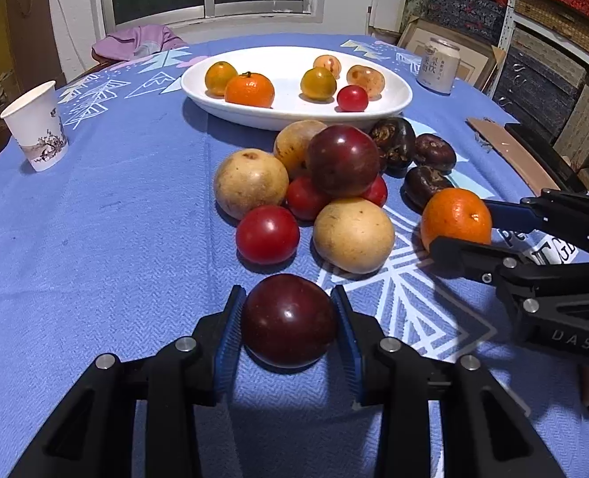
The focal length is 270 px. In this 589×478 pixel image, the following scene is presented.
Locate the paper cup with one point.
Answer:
[36, 127]

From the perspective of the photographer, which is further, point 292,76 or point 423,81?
point 423,81

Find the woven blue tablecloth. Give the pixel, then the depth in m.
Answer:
(69, 244), 0.143 m

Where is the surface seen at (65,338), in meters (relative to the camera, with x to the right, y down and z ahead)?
(-0.125, 0.057, 0.104)

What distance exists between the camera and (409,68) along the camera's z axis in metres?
0.430

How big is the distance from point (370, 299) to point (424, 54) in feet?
1.398

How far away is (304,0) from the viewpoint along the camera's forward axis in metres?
1.076

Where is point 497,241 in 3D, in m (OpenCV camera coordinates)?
(0.156, 0.004, 0.168)

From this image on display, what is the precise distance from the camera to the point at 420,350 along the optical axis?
0.395 ft

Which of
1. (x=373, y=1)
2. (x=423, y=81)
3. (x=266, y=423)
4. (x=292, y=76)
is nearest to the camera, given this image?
(x=266, y=423)

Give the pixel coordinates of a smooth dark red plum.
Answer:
(289, 321)

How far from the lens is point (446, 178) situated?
179 mm

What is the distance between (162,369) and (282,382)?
62 millimetres

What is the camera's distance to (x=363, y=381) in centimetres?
6.9

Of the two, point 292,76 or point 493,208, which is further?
point 292,76

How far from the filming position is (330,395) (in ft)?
0.351

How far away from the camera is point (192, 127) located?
9.28 inches

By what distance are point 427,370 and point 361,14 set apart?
1702 millimetres

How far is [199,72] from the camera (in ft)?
0.879

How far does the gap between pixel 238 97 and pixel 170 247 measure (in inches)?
5.53
